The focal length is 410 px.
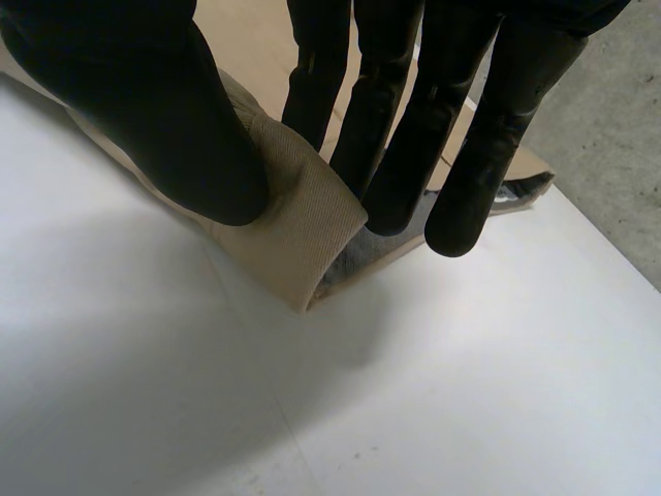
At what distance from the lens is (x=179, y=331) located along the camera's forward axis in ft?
0.795

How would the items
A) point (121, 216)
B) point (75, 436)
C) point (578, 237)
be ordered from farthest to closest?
point (578, 237)
point (121, 216)
point (75, 436)

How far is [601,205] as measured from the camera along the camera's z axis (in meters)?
0.517

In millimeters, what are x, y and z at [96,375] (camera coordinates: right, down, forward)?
(-121, 69, 212)

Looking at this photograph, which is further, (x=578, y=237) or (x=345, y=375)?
(x=578, y=237)

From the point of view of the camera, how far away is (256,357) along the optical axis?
250 mm

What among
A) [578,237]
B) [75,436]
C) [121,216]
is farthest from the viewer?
[578,237]

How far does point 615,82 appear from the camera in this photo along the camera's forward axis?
498 mm

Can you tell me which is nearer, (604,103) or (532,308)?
(532,308)

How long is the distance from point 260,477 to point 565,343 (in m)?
0.281

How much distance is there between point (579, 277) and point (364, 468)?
0.317m

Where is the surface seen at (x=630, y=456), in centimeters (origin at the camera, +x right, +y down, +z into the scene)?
(22.7, 15.8, 30.2)

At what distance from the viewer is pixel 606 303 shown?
0.409 metres

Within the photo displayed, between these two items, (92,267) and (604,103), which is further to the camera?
(604,103)

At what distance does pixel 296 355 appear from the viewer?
10.23 inches

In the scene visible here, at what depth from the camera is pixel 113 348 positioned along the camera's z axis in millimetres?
223

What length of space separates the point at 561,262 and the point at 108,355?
0.414 metres

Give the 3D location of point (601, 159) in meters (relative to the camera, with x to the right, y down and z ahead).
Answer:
(0.350, -0.108, 0.513)

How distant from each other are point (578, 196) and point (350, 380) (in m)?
0.444

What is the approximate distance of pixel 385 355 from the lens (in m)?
0.280

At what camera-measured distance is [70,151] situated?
283 millimetres

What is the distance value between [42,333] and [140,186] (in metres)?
0.119

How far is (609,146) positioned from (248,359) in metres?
0.516
